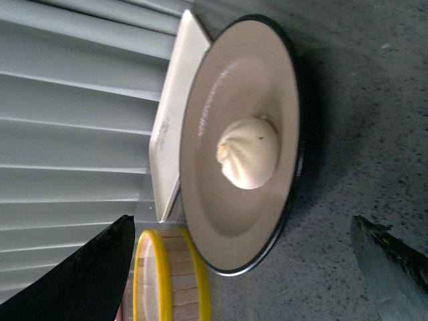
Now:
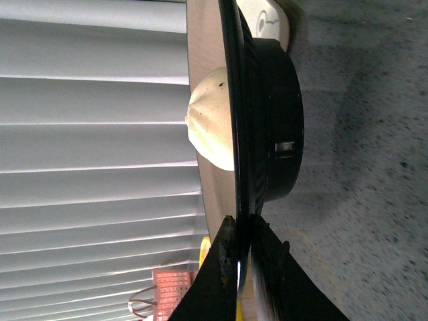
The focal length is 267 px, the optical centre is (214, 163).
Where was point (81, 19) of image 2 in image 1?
[39, 24]
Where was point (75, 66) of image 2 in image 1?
[25, 65]
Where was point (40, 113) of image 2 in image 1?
out of view
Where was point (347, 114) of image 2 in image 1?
hidden
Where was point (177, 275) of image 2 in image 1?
hidden
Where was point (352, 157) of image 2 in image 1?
hidden
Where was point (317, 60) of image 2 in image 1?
hidden
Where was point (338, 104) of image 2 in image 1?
hidden
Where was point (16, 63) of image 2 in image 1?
out of view
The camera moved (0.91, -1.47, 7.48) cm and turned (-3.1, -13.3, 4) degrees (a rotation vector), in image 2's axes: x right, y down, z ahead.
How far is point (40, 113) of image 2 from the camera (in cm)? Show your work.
In image 1: out of view, so can't triangulate
Depth ≈ 57.6 cm
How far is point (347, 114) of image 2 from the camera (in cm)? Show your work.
In image 1: hidden, so can't triangulate
Depth ≈ 18.6 cm
